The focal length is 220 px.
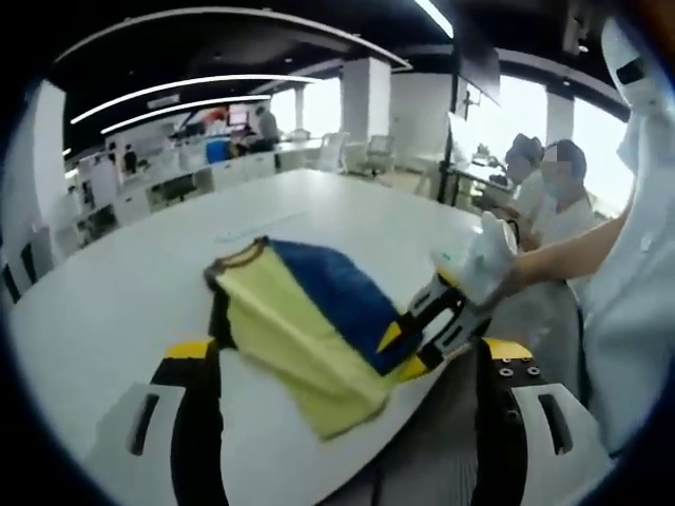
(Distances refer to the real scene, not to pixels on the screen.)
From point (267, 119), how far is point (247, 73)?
6.288 feet

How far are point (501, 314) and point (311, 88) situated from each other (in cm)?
771.7

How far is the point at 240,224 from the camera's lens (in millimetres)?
645

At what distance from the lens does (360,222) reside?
65.7cm

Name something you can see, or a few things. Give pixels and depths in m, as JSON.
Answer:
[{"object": "garment", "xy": [306, 316], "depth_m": 0.341}]

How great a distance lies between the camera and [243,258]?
1.557 ft

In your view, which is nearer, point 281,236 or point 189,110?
point 281,236

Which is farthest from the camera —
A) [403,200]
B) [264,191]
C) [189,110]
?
[189,110]

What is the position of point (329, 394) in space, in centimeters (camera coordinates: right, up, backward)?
(-1.9, -16.9, -21.7)

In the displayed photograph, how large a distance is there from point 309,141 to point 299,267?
12.667ft

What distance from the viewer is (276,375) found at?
246 mm

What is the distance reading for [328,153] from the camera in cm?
248.5

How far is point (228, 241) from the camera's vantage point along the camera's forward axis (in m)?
0.547

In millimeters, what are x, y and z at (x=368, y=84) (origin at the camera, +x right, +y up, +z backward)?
(439, 3211, -3545)

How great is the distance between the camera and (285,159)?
9.823 ft

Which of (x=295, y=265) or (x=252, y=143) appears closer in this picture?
(x=295, y=265)

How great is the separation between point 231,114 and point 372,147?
3.450 m

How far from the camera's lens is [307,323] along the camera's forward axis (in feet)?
1.082
